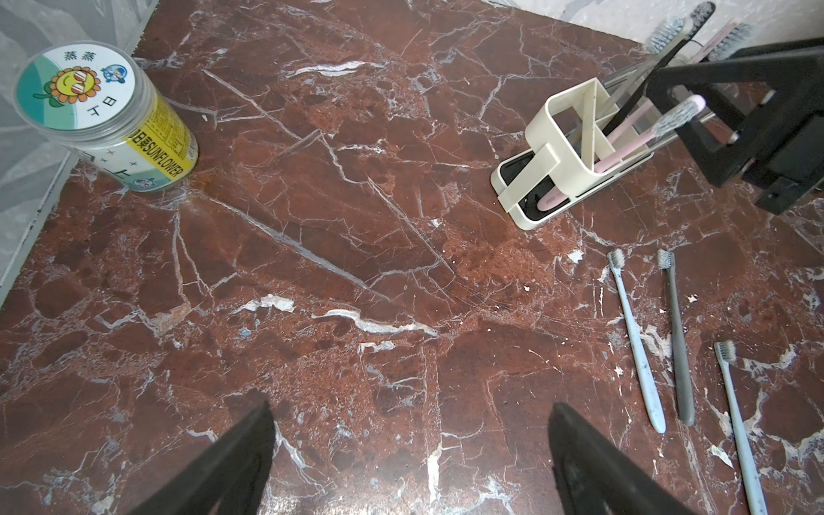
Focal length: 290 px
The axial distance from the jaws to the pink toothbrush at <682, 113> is 13.9 centimeters.
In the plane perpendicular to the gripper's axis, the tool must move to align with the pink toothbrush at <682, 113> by 17.3 centimeters right and 8.1 centimeters up.
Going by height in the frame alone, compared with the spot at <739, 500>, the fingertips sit higher.
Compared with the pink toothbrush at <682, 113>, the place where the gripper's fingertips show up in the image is lower.
